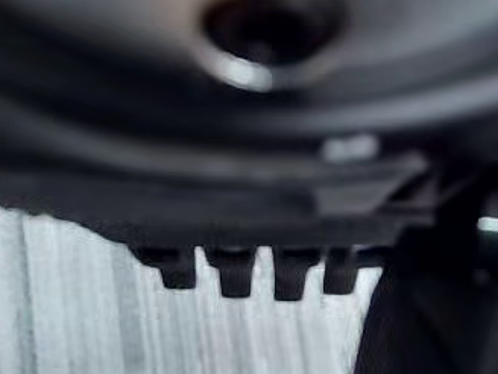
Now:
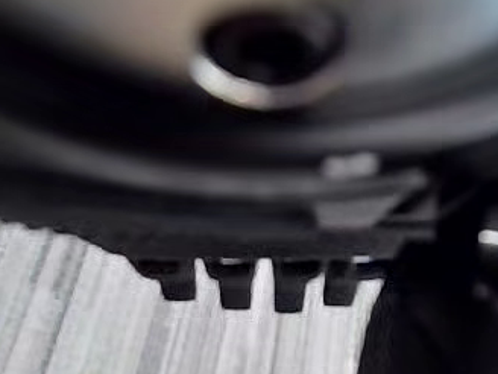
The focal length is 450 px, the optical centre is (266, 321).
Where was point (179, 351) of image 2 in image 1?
hidden
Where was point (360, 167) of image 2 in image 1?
moved
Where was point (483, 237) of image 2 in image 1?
moved
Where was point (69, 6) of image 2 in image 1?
moved
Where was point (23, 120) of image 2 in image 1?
on the gripper
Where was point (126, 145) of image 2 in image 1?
on the gripper
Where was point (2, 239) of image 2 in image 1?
out of view
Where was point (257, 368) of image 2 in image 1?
hidden
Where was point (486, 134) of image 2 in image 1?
moved
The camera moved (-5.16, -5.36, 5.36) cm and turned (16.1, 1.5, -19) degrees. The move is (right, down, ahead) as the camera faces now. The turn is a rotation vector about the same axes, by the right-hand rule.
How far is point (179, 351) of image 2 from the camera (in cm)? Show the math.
In image 1: hidden, so can't triangulate
Estimated depth ≈ 55.6 cm
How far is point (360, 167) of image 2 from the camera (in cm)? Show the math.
In image 1: it moved, so can't triangulate
Estimated depth ≈ 5.0 cm
